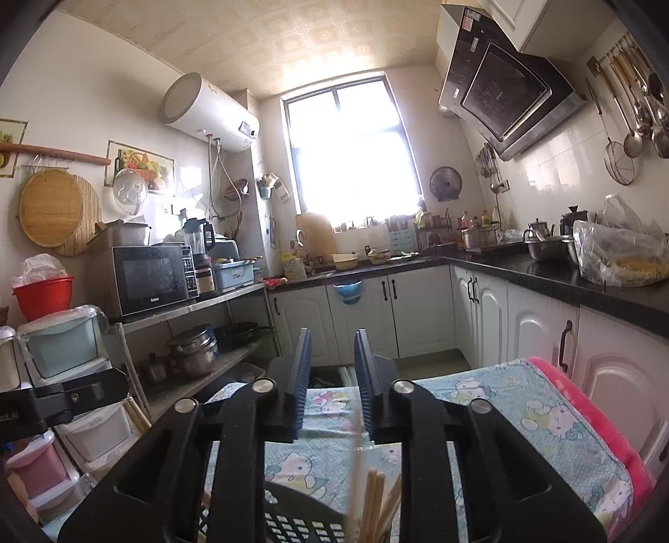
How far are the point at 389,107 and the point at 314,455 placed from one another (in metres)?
2.706

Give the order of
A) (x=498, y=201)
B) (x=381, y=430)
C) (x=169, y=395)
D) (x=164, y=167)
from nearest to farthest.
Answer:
(x=381, y=430)
(x=169, y=395)
(x=164, y=167)
(x=498, y=201)

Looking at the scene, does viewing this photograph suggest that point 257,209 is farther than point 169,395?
Yes

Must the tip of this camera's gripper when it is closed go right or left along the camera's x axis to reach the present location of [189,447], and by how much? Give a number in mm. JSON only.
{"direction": "left", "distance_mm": 40}

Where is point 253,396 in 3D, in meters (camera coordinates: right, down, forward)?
(-0.025, 0.038, 0.071)

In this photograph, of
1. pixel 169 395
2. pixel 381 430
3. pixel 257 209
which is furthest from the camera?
pixel 257 209

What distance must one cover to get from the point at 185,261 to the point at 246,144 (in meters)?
1.329

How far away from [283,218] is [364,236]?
769mm

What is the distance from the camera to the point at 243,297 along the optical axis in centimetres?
184.4

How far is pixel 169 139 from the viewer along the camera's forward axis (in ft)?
4.514

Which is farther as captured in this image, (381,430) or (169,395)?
(169,395)

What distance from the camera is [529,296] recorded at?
57.6 centimetres

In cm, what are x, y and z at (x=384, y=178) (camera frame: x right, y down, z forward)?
(47.6, -88.0, 219.2)

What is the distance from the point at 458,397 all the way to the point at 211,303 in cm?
114.9

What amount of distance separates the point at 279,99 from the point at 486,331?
2.780 m

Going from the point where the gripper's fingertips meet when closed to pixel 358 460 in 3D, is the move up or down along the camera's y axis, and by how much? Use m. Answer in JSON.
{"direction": "down", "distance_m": 0.244}

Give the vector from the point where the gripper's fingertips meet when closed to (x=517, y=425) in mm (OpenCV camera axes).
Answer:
(290, 201, 144)

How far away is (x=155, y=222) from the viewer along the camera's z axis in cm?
127.5

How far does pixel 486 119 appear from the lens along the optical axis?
3.645ft

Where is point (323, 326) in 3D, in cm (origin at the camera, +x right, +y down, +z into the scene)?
(-6.3, 35.3, 174.8)

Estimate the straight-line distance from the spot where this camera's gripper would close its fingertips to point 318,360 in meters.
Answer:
1.769

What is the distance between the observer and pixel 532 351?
0.563 metres

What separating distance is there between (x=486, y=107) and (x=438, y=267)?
105.0 centimetres

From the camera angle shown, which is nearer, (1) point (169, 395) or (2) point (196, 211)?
(1) point (169, 395)

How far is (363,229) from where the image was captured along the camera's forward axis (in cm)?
220.1

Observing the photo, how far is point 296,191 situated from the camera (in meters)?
2.334

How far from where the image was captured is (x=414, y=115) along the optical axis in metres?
1.991
